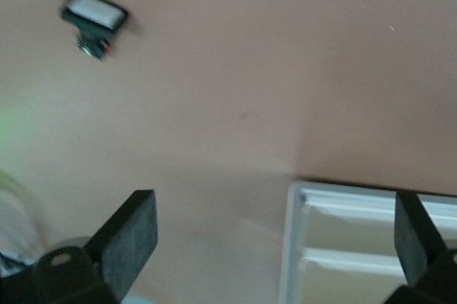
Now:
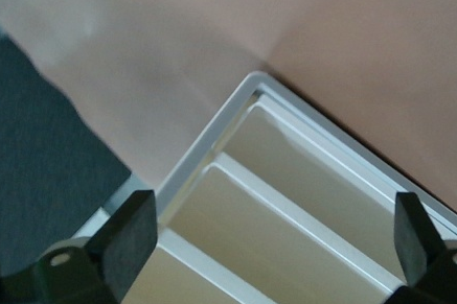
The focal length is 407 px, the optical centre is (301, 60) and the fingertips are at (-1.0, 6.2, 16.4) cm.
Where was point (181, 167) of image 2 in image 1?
[288, 272]
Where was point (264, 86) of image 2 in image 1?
[304, 189]
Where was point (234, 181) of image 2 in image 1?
[330, 264]
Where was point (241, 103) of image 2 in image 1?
[298, 209]
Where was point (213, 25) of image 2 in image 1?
[248, 169]
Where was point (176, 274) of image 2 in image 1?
out of view
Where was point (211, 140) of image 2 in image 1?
[294, 243]
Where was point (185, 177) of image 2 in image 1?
[294, 280]
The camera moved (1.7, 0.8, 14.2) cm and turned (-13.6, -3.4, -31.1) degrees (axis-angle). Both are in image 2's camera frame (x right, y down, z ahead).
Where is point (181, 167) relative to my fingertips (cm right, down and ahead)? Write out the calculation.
Match in image 1: (288, 272)
Lens distortion: small
Without the rotation = (288, 272) rotated by (13.6, 3.4, 31.1) degrees = (237, 137)
Disparity in x = 237 − 181 = 56 px
Pixels from centre = 237 − 301 = -64 px
Depth = (focal length × move right − pixels from centre × move ahead) ÷ disparity = (407 × 1.7 − (-64) × 14.2) ÷ 56 = (691.9 − (-908.8)) ÷ 56 = 1600.7 ÷ 56 = 28.6 cm
Right of the camera = (x − centre x) × depth ÷ focal length = (181 − 301) × 28.6 ÷ 407 = -8.4 cm
Down from the camera = (y − centre y) × depth ÷ focal length = (167 − 60) × 28.6 ÷ 407 = 7.5 cm
Offset = (right, down, depth) − fingertips = (-8.4, 7.5, 28.6) − (-1.0, 6.2, 16.4) = (-7.4, 1.3, 12.2) cm
Would closing now pinch that exact spot? no
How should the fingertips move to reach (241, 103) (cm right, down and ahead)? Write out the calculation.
Match in image 1: (298, 209)
Lens distortion: small
Without the rotation = (298, 209) rotated by (13.6, 3.4, 31.1) degrees = (273, 95)
Disparity in x = 273 − 241 = 32 px
Pixels from centre = 273 − 301 = -28 px
Depth = (focal length × move right − pixels from centre × move ahead) ÷ disparity = (407 × 1.7 − (-28) × 14.2) ÷ 32 = (691.9 − (-397.6)) ÷ 32 = 1089.5 ÷ 32 = 34.0 cm
Right of the camera = (x − centre x) × depth ÷ focal length = (241 − 301) × 34.0 ÷ 407 = -5.0 cm
Down from the camera = (y − centre y) × depth ÷ focal length = (103 − 60) × 34.0 ÷ 407 = 3.6 cm
Offset = (right, down, depth) − fingertips = (-5.0, 3.6, 34.0) − (-1.0, 6.2, 16.4) = (-4.0, -2.6, 17.6) cm
Would closing now pinch that exact spot? no
